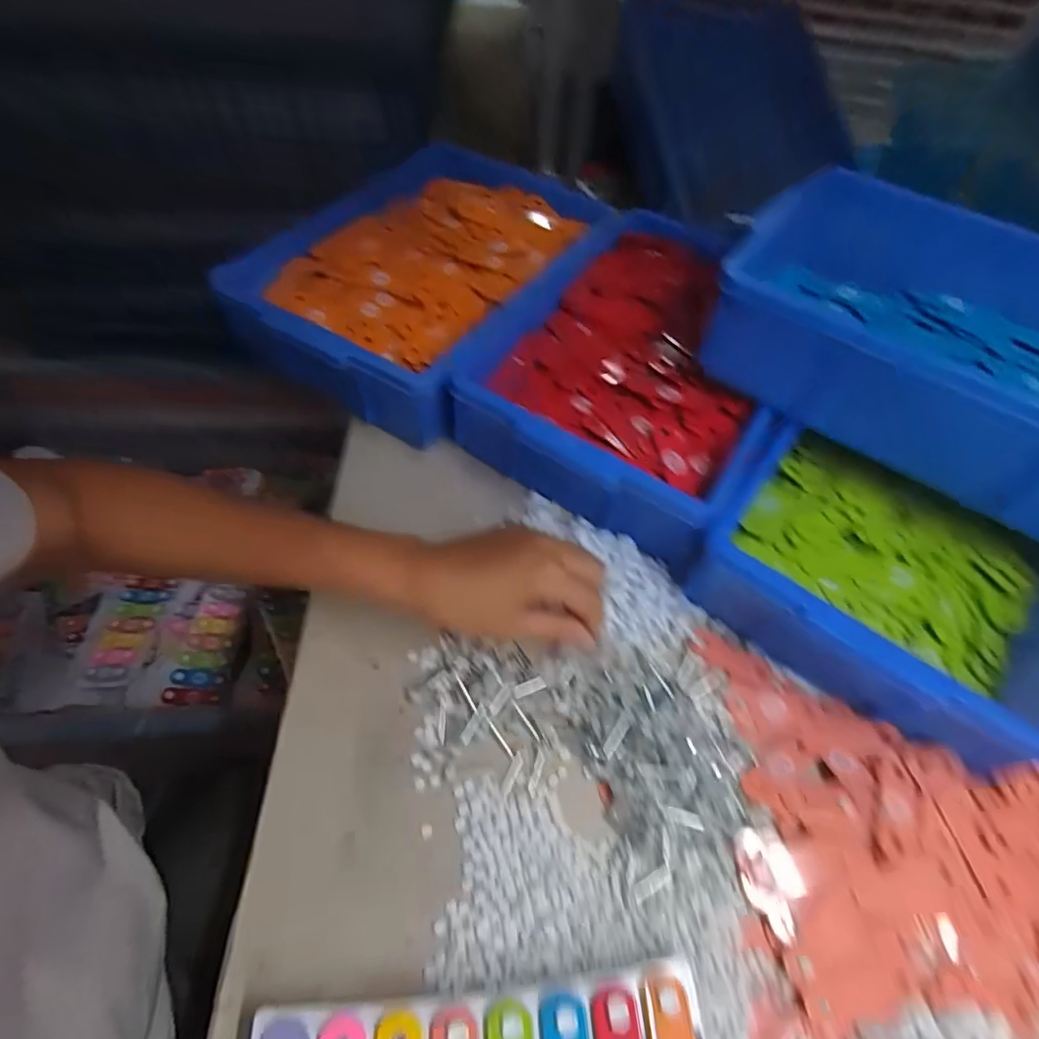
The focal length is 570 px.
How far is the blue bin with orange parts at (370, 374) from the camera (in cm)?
59.8
